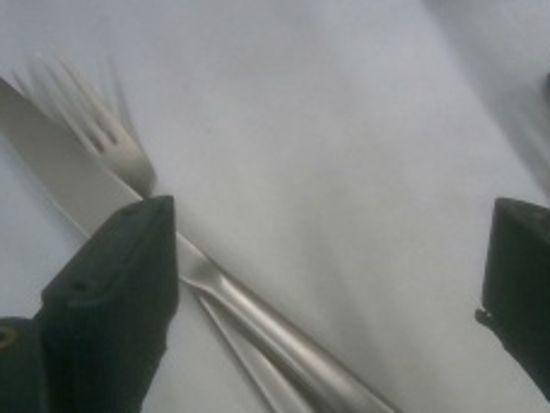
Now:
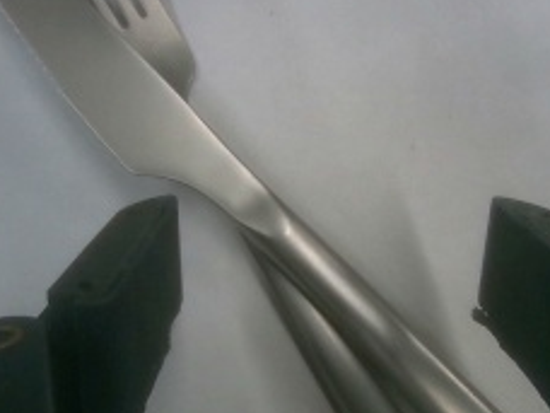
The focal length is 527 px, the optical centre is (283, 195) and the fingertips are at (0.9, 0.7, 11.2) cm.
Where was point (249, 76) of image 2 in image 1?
[195, 178]
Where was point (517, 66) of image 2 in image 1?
[393, 148]
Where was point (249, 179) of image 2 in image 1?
[194, 251]
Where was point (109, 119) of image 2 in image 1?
[90, 218]
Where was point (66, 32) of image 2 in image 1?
[57, 160]
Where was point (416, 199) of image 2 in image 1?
[325, 254]
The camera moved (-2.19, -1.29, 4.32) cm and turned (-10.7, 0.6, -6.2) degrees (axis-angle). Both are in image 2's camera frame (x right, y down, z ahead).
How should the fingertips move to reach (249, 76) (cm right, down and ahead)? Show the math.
Same point in image 1: (195, 178)
Lens distortion: small
Corrected for the turn = (195, 178) rotated by (10.7, -0.6, 6.2) degrees = (195, 68)
Shift in x = 195 - 249 = -54 px
Pixels from centre = 195 - 283 = -88 px
Depth = (focal length * move right - pixels from centre * move ahead) / shift = (527 * (-2.19) - (-88) * 4.32) / (-54) = (-1154.13 - (-380.16)) / (-54) = -773.97 / (-54) = 14.3 cm
Right of the camera = (x - centre x) * depth / focal length = (249 - 283) * 14.3 / 527 = -0.9 cm
Down from the camera = (y - centre y) * depth / focal length = (76 - 195) * 14.3 / 527 = -3.2 cm
From the fingertips = (right, down, depth) - fingertips = (-0.9, -3.2, 14.3) - (0.9, 0.7, 11.2) = (-1.8, -3.9, 3.1) cm
Between the fingers? no
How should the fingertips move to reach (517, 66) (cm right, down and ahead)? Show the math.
Same point in image 1: (393, 148)
Lens distortion: small
Corrected for the turn = (393, 148) rotated by (10.7, -0.6, 6.2) degrees = (401, 59)
Shift in x = 401 - 517 = -116 px
Pixels from centre = 401 - 283 = 118 px
Depth = (focal length * move right - pixels from centre * move ahead) / shift = (527 * (-2.19) - 118 * 4.32) / (-116) = (-1154.13 - 509.76) / (-116) = -1663.89 / (-116) = 14.3 cm
Right of the camera = (x - centre x) * depth / focal length = (517 - 283) * 14.3 / 527 = 6.3 cm
Down from the camera = (y - centre y) * depth / focal length = (66 - 195) * 14.3 / 527 = -3.5 cm
From the fingertips = (right, down, depth) - fingertips = (6.3, -3.5, 14.3) - (0.9, 0.7, 11.2) = (5.4, -4.2, 3.1) cm
Between the fingers? no
